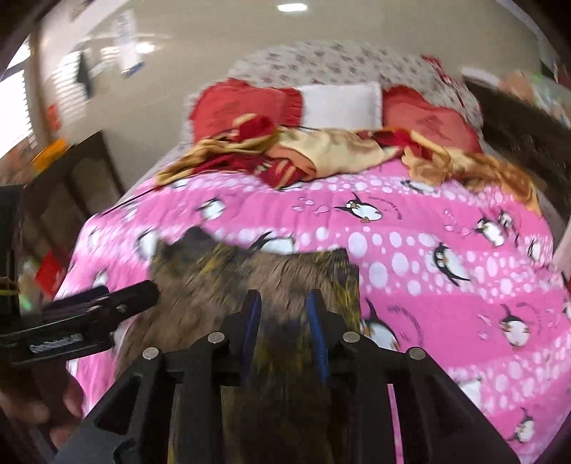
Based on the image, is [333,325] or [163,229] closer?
[333,325]

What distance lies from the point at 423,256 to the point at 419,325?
6.6 centimetres

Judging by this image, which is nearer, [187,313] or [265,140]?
[187,313]

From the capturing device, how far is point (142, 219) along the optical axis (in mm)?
297

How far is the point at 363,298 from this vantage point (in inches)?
7.31

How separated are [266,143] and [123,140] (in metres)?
1.492

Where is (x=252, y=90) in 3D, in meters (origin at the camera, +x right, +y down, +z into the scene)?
(-0.115, -0.511, 0.618)

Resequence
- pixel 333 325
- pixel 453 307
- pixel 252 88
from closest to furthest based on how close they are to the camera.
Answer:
1. pixel 333 325
2. pixel 453 307
3. pixel 252 88

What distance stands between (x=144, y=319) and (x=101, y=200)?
81.31 inches

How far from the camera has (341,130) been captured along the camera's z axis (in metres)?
0.351

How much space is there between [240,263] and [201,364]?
146mm

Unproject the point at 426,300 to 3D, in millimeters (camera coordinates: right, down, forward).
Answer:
(129, 56, 166)

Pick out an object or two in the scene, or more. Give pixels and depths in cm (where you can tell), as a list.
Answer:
- bright window (14,111)
- garment (257,271): 19.6 cm
- pillow (339,104): 60.0 cm
- bedspread (446,250): 18.1 cm

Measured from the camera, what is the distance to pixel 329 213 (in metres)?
0.234

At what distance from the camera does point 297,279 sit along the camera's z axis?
7.13 inches

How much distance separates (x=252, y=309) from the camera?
0.329ft

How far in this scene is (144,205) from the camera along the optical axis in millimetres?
324

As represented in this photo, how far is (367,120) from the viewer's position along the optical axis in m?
0.615
